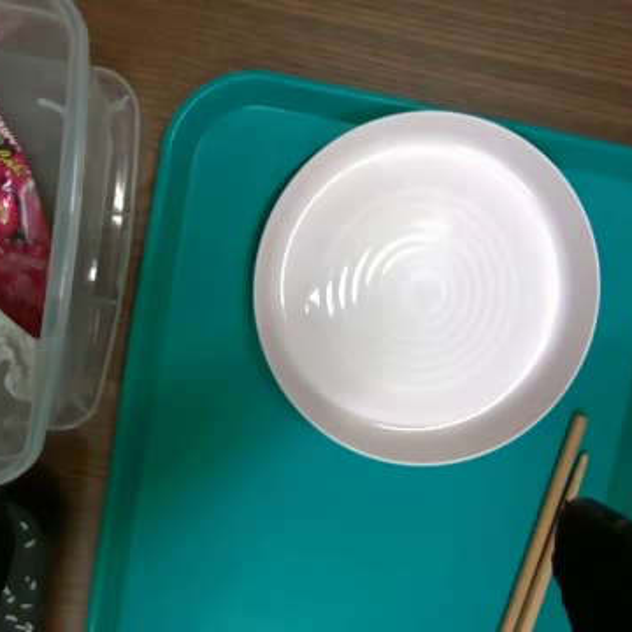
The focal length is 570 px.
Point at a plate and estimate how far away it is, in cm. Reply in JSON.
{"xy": [427, 274], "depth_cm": 31.6}
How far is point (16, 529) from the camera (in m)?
0.304
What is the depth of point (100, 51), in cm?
30.0
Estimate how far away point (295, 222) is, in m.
0.304
